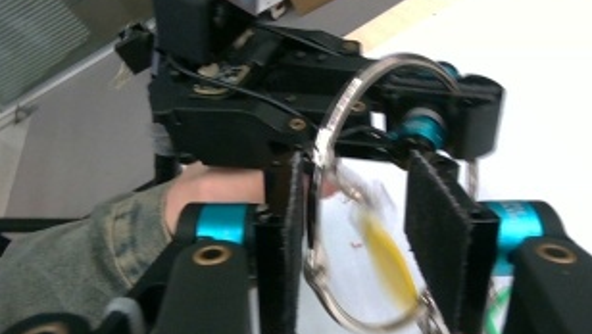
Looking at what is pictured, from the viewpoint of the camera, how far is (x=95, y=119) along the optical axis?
2171 millimetres

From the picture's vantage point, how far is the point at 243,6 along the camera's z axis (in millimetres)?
180

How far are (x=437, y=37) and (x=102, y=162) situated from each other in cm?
174.9

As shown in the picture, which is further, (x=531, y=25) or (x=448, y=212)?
(x=531, y=25)

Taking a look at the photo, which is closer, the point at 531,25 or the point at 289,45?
the point at 289,45

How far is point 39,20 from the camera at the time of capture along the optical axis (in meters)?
2.39

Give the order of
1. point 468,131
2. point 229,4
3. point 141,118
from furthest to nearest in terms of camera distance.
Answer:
point 141,118 → point 229,4 → point 468,131

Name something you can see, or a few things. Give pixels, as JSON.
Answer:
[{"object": "key ring", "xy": [323, 229]}, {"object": "yellow tag", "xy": [387, 262]}]

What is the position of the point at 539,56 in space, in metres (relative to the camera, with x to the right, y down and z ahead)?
(0.242, -0.110, 0.403)

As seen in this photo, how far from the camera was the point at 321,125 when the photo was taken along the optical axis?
0.15 m

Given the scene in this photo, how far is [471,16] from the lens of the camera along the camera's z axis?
1.574 feet

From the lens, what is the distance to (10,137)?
8.055ft

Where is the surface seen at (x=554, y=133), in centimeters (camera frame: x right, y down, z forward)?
(22.2, -2.9, 34.7)

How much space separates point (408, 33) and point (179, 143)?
41.1 centimetres

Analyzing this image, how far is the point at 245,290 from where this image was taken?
0.06 meters

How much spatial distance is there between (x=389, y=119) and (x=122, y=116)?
2.13 m

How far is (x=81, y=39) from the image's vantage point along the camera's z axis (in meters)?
2.52

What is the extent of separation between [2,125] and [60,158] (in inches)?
32.96
